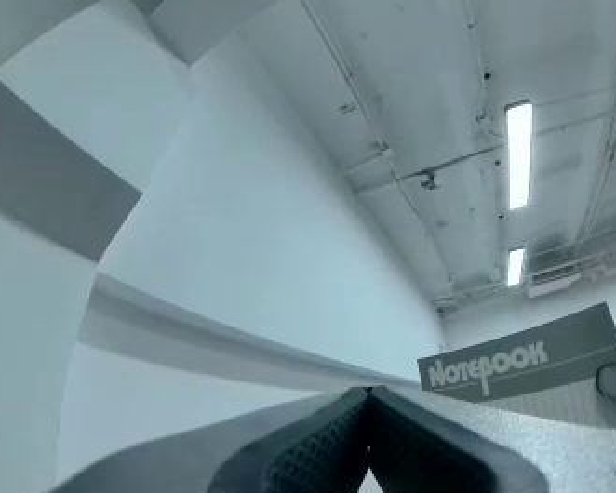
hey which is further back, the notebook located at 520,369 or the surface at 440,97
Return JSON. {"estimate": "surface at 440,97"}
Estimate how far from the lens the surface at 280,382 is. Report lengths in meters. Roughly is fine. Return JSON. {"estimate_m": 1.3}
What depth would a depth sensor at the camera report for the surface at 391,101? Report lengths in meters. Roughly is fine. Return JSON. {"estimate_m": 2.1}
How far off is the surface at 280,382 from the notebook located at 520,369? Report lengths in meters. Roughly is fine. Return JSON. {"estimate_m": 1.3}
